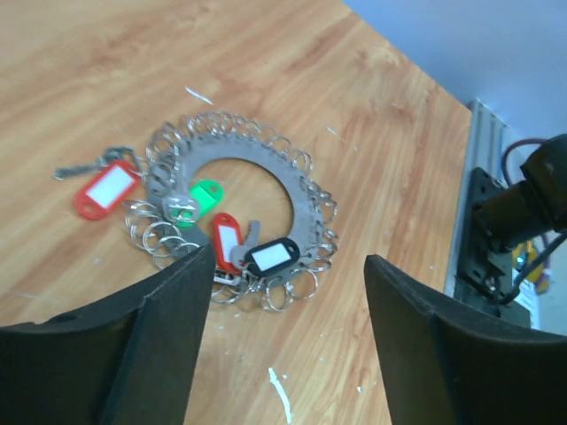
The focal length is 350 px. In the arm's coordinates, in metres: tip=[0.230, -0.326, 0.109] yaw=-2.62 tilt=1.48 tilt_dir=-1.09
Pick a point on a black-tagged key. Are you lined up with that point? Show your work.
Black-tagged key: pixel (267, 258)
Where the gripper would land if lowered straight down: (223, 321)
Error right in the picture: about 0.022 m
Error up in the picture: about 0.045 m
Picture right, in the arm's axes = (cos(yaw), sin(yaw)) = (cos(-2.62), sin(-2.62)) = (-0.867, -0.498)
Picture up, in the arm's axes = (-sin(yaw), cos(yaw)) = (0.498, -0.867)
Move = error right * picture right + error up * picture up = 0.022 * (-0.867, -0.498) + 0.045 * (0.498, -0.867) = (0.003, -0.050) m
Goal = tip + move = (0.230, -0.326) + (0.003, -0.050) = (0.233, -0.376) m
Distance to move = sqrt(0.003^2 + (-0.050)^2) = 0.050 m
Lined up (within 0.02 m)? 0.050 >= 0.02, so no
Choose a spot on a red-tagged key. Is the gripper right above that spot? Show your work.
Red-tagged key: pixel (95, 201)
Where the gripper would land if lowered straight down: (223, 321)
Error right in the picture: about -0.094 m
Error up in the picture: about 0.059 m
Picture right, in the arm's axes = (cos(yaw), sin(yaw)) = (cos(-2.62), sin(-2.62)) = (-0.867, -0.498)
Picture up, in the arm's axes = (-sin(yaw), cos(yaw)) = (0.498, -0.867)
Move = error right * picture right + error up * picture up = -0.094 * (-0.867, -0.498) + 0.059 * (0.498, -0.867) = (0.111, -0.004) m
Goal = tip + move = (0.230, -0.326) + (0.111, -0.004) = (0.341, -0.330) m
Distance to move = sqrt(0.111^2 + (-0.004)^2) = 0.111 m
Lined up (within 0.02 m)? 0.111 >= 0.02, so no
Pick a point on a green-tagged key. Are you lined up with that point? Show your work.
Green-tagged key: pixel (207, 192)
Where the gripper would land if lowered straight down: (223, 321)
Error right in the picture: about -0.026 m
Error up in the picture: about 0.089 m
Picture right, in the arm's axes = (cos(yaw), sin(yaw)) = (cos(-2.62), sin(-2.62)) = (-0.867, -0.498)
Picture up, in the arm's axes = (-sin(yaw), cos(yaw)) = (0.498, -0.867)
Move = error right * picture right + error up * picture up = -0.026 * (-0.867, -0.498) + 0.089 * (0.498, -0.867) = (0.067, -0.064) m
Goal = tip + move = (0.230, -0.326) + (0.067, -0.064) = (0.297, -0.390) m
Distance to move = sqrt(0.067^2 + (-0.064)^2) = 0.093 m
Lined up (within 0.02 m)? 0.093 >= 0.02, so no
